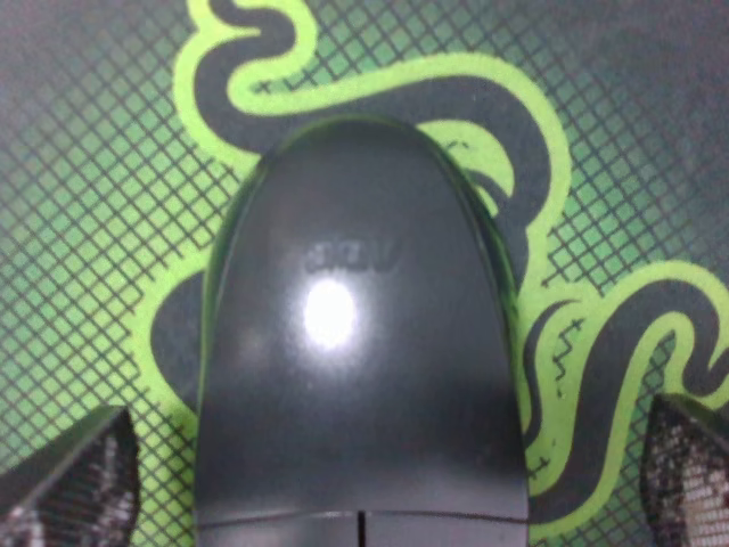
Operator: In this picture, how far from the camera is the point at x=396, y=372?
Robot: About 10.2 centimetres.
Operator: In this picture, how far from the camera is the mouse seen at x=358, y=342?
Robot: About 10.2 centimetres.
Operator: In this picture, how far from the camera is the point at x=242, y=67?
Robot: About 12.2 centimetres.
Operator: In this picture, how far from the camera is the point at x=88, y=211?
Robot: About 12.7 centimetres.
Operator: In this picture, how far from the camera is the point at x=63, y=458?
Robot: About 9.6 centimetres.
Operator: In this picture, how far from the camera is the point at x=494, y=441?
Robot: About 10.6 centimetres.
